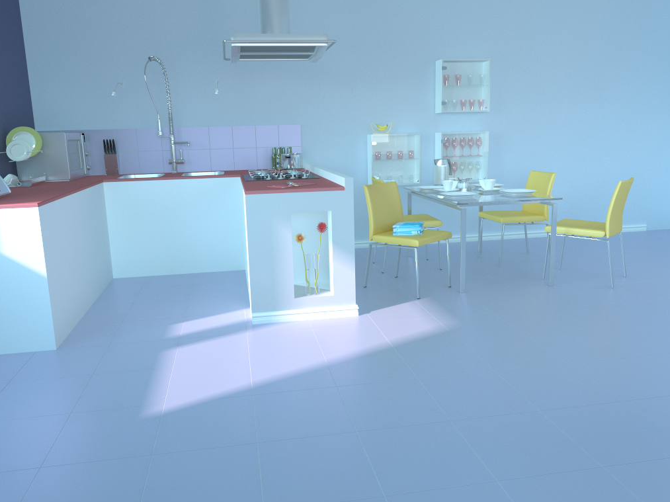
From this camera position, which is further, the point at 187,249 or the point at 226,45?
the point at 226,45

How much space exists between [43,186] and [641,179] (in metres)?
5.30

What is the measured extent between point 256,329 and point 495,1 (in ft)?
12.4

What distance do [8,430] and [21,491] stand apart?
1.48ft

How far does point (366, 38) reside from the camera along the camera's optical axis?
5.05 meters

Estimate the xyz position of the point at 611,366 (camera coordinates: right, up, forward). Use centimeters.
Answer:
(123, -51, 260)

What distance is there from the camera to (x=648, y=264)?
175 inches

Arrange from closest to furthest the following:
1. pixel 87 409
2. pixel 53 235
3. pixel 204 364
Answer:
1. pixel 87 409
2. pixel 204 364
3. pixel 53 235

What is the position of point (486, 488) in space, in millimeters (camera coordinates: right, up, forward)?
(451, -708, 1747)

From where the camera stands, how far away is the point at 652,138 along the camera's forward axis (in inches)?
225

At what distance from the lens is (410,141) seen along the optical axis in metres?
5.13

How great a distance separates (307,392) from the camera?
2422mm

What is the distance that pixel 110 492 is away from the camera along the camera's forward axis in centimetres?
178

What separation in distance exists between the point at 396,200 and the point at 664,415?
230 cm

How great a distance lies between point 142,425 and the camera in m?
2.18

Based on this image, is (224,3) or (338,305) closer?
(338,305)

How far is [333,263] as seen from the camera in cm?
334

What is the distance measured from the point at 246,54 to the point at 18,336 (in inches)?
85.3

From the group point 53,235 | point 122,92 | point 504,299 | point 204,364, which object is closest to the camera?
point 204,364

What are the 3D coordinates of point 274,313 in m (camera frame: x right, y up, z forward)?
(-0.34, -0.36, 3.32)

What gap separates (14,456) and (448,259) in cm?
276

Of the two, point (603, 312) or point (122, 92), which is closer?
point (603, 312)

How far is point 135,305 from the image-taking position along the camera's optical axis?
375cm
